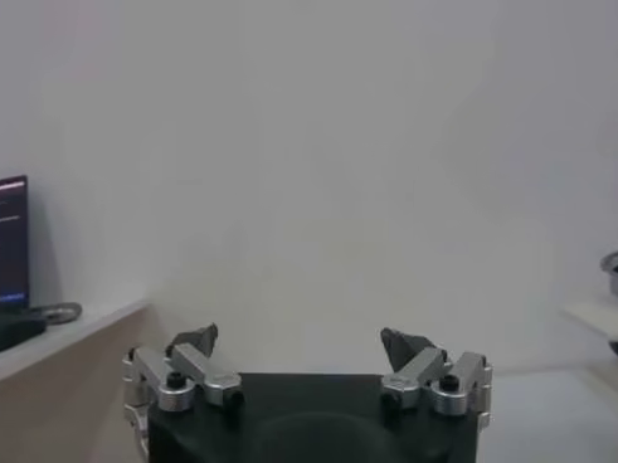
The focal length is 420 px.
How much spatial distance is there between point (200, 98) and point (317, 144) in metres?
0.227

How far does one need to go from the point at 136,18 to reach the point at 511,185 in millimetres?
712

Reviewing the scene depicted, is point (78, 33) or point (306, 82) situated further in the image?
point (78, 33)

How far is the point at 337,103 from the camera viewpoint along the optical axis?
2.286ft

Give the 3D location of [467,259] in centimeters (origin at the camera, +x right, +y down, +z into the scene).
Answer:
(25.4, 4.6, 68.1)

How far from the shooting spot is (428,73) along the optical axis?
678 millimetres

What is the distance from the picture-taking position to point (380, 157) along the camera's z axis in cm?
69.1

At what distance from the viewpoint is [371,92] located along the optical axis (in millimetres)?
690

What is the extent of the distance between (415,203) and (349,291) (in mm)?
183

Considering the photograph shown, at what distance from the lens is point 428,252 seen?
0.688m

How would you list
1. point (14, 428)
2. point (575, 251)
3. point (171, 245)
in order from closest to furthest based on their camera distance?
point (575, 251) → point (171, 245) → point (14, 428)

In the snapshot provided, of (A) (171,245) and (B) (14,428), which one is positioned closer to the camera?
(A) (171,245)

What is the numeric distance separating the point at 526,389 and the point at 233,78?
0.676m

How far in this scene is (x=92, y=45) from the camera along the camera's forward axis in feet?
2.461

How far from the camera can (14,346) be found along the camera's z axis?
49.5 centimetres

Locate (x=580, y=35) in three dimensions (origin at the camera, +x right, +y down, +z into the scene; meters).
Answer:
(0.412, -0.297, 0.649)

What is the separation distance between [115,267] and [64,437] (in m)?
0.372

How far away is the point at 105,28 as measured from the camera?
29.35 inches

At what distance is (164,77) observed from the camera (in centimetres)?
73.4

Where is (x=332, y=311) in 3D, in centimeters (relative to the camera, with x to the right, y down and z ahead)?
(4.0, 13.6, 71.2)

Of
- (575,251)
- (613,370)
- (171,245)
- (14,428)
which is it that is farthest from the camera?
(14,428)

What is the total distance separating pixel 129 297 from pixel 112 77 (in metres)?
0.412

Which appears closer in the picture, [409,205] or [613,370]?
[613,370]
